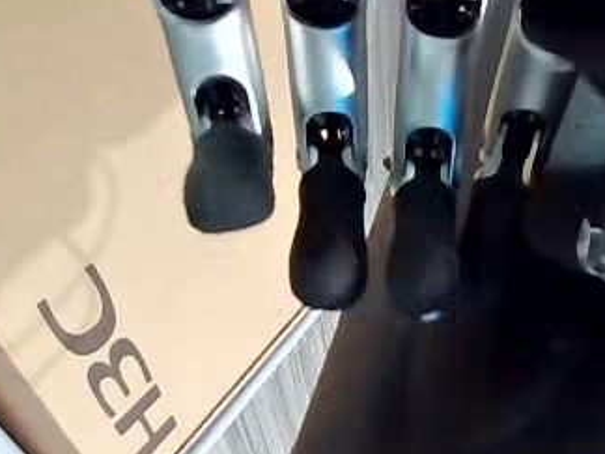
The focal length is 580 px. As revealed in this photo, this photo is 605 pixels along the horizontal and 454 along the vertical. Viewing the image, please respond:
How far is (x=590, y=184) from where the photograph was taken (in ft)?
0.326

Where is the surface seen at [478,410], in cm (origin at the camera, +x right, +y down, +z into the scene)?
(3.4, 3.5, 10.3)

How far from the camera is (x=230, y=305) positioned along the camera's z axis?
482mm

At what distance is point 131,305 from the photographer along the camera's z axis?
0.392 meters

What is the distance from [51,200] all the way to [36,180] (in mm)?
14

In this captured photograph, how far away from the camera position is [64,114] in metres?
0.335

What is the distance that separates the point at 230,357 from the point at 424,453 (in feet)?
1.321

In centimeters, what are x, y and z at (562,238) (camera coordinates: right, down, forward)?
(4.9, 0.2, 10.3)

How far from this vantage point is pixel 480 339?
0.357 ft

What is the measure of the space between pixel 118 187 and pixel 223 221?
0.270 metres

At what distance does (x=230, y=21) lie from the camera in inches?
3.97

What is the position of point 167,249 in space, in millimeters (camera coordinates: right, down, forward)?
(-93, 16, 412)

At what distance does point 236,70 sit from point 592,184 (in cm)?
6.5

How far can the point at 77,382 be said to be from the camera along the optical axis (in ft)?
1.201

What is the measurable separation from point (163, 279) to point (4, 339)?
11.1 cm

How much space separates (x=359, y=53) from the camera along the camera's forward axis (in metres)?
0.098

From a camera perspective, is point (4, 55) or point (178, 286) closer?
point (4, 55)

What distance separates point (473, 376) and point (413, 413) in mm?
15

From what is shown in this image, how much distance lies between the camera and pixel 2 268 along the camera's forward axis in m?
0.319
